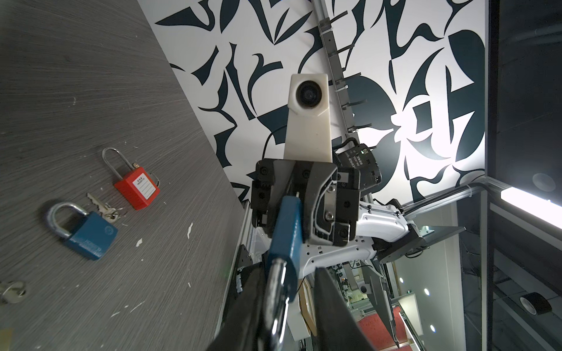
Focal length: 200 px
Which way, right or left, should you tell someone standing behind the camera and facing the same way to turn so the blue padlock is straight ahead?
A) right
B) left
B)
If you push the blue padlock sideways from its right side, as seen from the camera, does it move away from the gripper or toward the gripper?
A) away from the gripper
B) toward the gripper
A)
